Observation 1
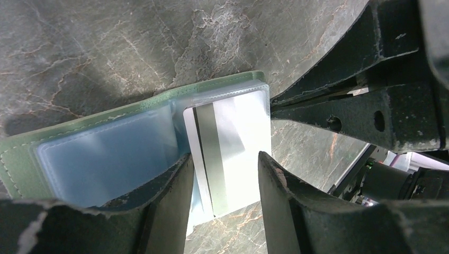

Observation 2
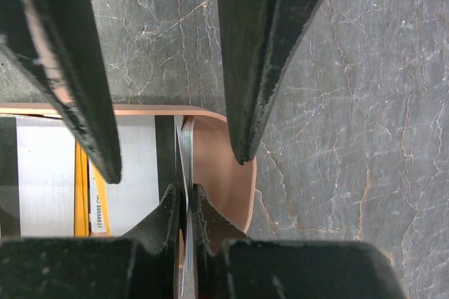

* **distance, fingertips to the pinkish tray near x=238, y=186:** 51 mm
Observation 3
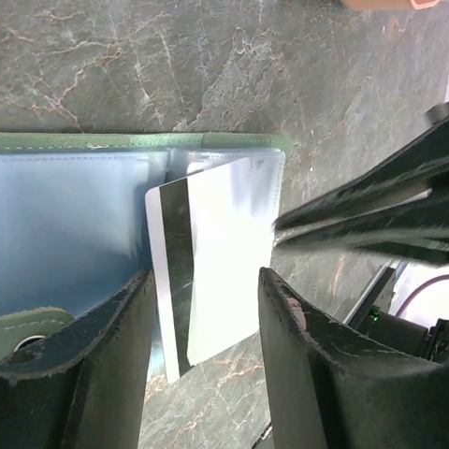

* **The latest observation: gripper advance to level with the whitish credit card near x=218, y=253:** 20 mm
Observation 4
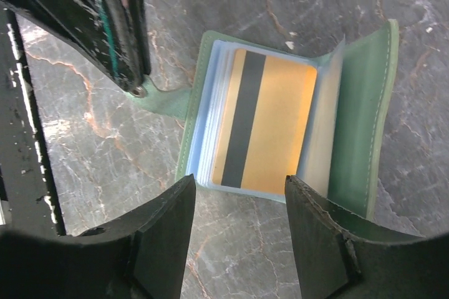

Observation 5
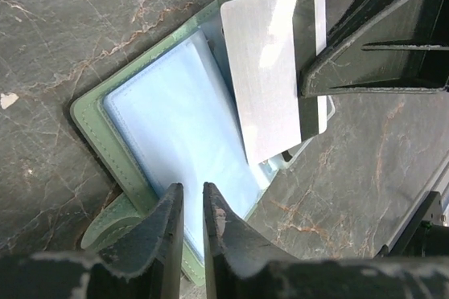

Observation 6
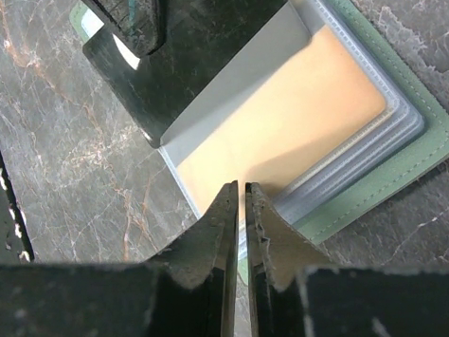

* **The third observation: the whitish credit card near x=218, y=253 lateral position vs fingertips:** right 6 mm
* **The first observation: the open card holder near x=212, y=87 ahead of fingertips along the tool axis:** 40 mm
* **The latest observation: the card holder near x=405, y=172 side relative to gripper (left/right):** right
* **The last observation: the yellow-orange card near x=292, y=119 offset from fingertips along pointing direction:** 16 mm
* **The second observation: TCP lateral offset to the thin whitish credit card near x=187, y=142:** right 3 mm
